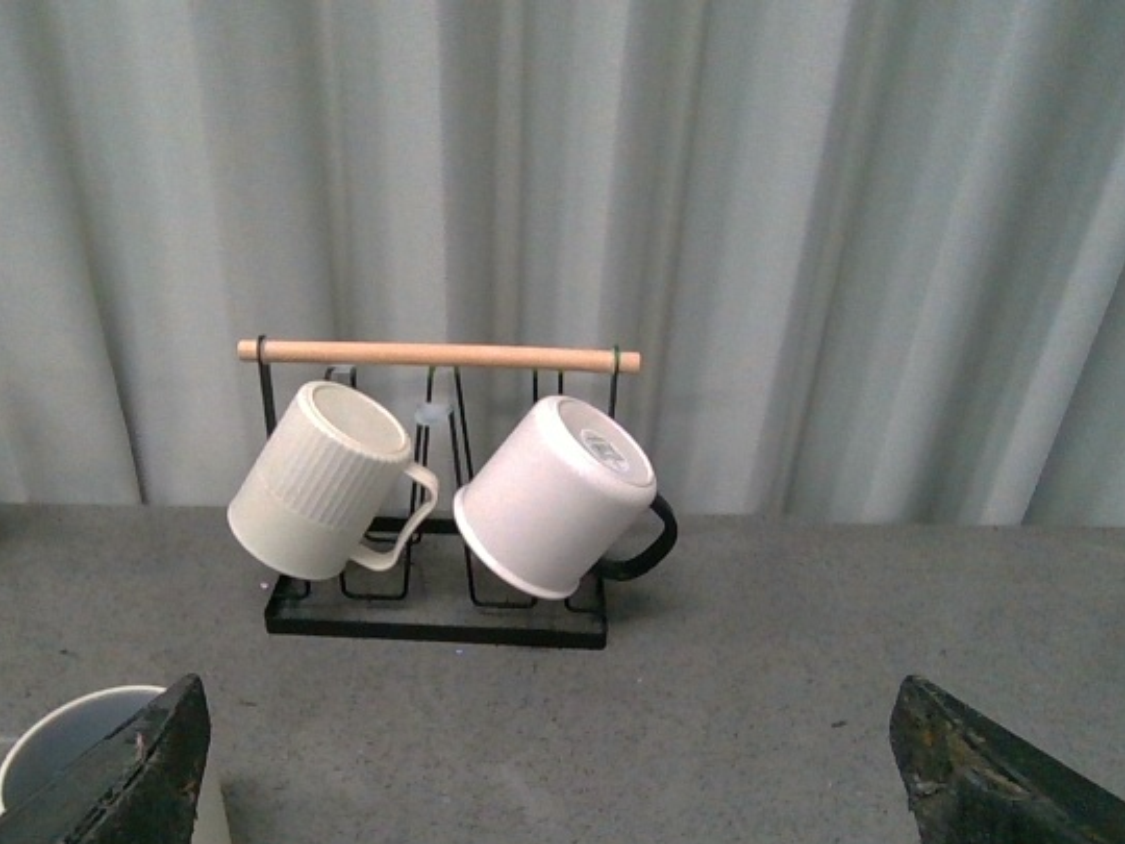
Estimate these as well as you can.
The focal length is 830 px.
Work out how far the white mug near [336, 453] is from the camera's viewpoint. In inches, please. It's about 18.1 inches away.
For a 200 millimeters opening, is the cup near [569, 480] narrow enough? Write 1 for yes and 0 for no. 1
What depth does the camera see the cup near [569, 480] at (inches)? It's about 17.6 inches away.
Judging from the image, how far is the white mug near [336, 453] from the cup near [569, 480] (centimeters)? Straight line: 12.9 centimeters.
